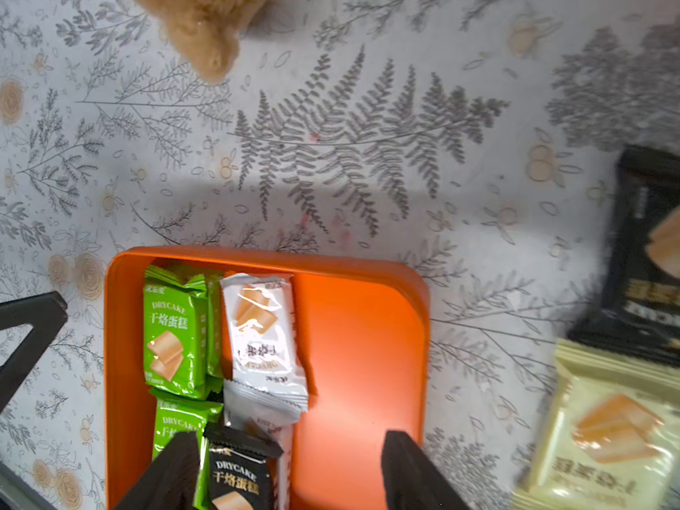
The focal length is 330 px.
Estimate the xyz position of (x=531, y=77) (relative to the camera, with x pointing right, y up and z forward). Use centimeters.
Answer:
(9.1, 8.0, 17.9)

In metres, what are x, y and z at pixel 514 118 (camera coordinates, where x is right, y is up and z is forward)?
(0.085, 0.063, 0.182)

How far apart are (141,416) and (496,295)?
0.237 metres

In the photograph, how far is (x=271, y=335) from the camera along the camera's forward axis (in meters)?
0.200

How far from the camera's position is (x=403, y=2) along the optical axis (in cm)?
19.0

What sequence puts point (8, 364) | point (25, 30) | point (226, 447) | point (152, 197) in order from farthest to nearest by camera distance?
1. point (25, 30)
2. point (152, 197)
3. point (226, 447)
4. point (8, 364)

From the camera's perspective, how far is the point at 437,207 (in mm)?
192

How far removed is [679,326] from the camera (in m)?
0.159

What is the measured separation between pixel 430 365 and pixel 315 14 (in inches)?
8.06

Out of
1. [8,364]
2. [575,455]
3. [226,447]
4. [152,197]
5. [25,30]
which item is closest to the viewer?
[8,364]

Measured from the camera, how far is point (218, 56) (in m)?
0.153

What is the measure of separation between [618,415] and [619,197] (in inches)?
3.50

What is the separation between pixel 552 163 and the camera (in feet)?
0.588

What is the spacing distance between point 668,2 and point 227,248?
242 mm

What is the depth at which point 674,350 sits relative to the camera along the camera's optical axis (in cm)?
16.2

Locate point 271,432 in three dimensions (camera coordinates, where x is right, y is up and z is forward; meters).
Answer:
(-0.043, -0.103, 0.200)

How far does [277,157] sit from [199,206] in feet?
0.226

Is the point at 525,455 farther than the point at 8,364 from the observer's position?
Yes

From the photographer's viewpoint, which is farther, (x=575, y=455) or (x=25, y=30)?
(x=25, y=30)

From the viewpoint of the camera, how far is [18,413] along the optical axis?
11.76 inches

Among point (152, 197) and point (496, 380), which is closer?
point (496, 380)

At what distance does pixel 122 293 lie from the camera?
194 mm

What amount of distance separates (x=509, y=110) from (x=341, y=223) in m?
0.099
